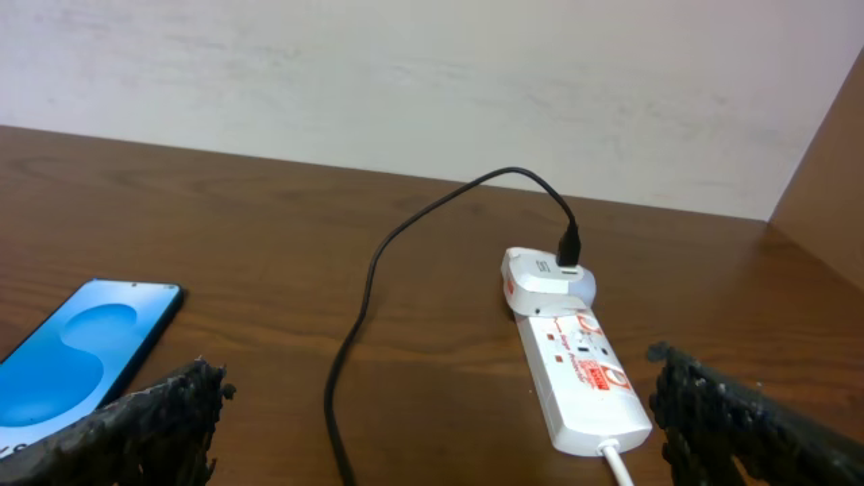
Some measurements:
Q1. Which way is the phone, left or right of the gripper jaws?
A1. left

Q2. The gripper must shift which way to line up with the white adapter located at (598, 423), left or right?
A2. right

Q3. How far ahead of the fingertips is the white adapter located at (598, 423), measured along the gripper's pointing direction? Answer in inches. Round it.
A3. 5 inches

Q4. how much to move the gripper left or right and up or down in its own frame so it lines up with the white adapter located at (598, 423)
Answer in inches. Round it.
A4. right: 4 inches / down: 5 inches

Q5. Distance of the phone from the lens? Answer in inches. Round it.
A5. 10 inches

